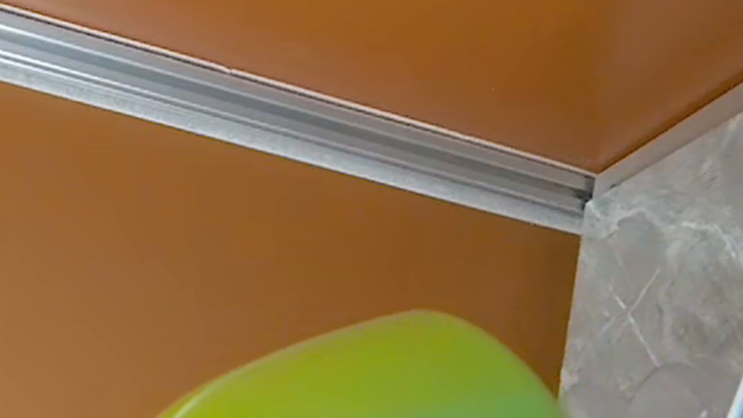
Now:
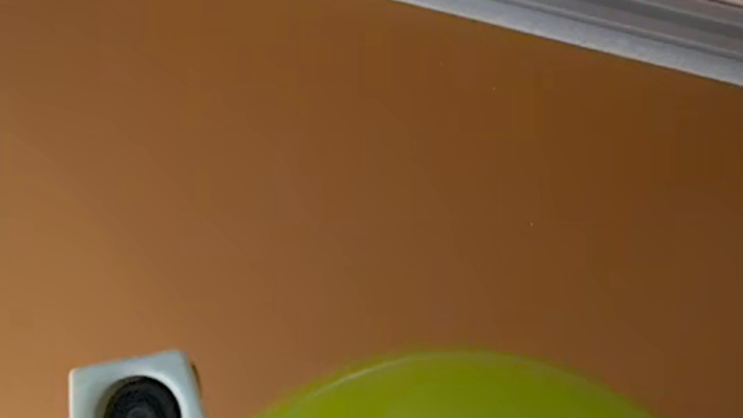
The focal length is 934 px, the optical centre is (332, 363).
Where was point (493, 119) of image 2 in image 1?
[216, 223]
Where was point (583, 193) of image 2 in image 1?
[301, 289]
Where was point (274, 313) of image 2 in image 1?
[5, 412]
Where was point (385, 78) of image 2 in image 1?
[112, 184]
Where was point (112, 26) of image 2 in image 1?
out of view
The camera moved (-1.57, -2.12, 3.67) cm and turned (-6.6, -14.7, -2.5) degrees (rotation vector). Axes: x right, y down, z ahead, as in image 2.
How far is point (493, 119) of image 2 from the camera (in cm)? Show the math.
Match in image 1: (216, 223)
Lens distortion: small, but non-square pixels can throw off triangulation
Depth by eye ≈ 73.2 cm
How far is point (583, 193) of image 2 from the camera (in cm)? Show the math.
Match in image 1: (301, 289)
Lens distortion: small, but non-square pixels can throw off triangulation
Depth by eye ≈ 72.9 cm
